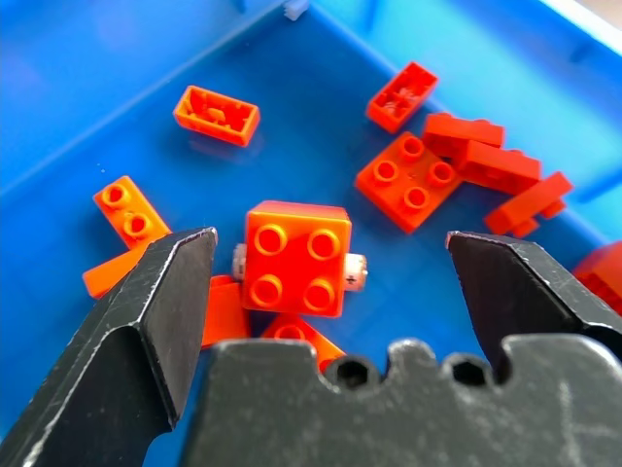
Report the depth difference of the surface at <335, 68> with respect to the orange four-stud brick at <296, 259>. Use inches.
Approximately 2 in.

Report the depth difference of the surface at <95, 285> with respect to the surface at <151, 297>. Use inches.
Approximately 3 in.

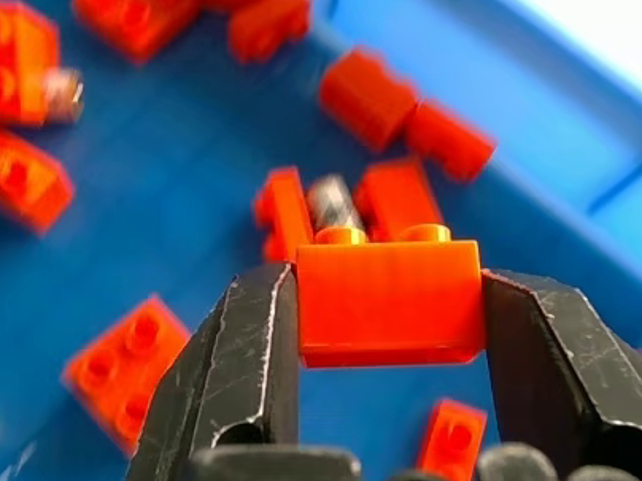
Report the depth difference of the surface at <388, 426> with respect to the orange toy brick at <390, 302>. Use inches.
Approximately 3 in.

Report the depth difference of the surface at <415, 430> with respect to the surface at <385, 254>. Use inches.
Approximately 3 in.

